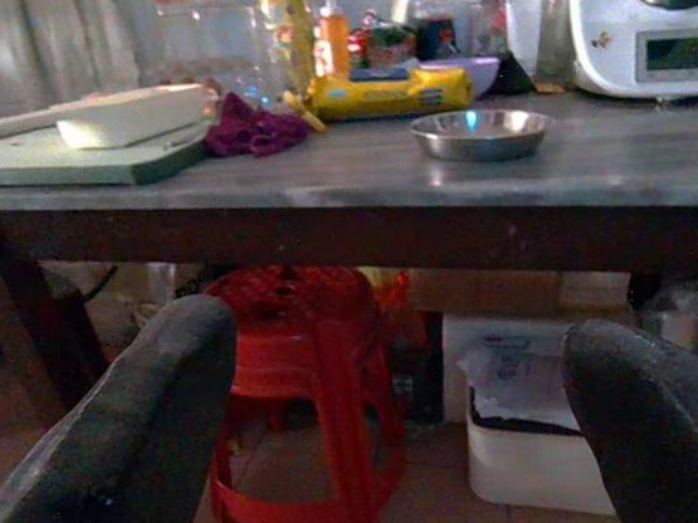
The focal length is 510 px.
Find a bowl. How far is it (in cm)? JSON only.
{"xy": [447, 138], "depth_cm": 50.8}
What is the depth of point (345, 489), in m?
0.84
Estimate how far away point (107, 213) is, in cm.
55.3
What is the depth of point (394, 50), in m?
0.90
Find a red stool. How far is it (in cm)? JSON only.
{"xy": [310, 342], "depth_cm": 73.6}
